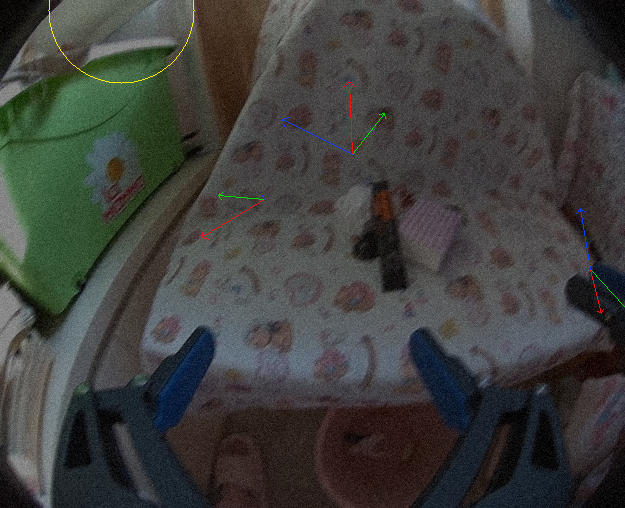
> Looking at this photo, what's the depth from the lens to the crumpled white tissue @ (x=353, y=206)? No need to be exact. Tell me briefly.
Maybe 212 millimeters.
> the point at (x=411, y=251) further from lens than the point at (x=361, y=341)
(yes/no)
yes
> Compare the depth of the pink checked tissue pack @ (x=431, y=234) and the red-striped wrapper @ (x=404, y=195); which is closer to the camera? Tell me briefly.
The closer one is the pink checked tissue pack.
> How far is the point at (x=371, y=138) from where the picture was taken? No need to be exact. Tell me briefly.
I'd estimate 260 millimeters.
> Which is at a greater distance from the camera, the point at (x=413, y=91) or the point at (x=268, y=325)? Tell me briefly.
The farther one is the point at (x=413, y=91).
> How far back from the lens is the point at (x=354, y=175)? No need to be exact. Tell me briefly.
It's about 292 millimeters away.
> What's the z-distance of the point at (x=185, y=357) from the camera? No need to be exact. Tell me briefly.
About 79 millimeters.
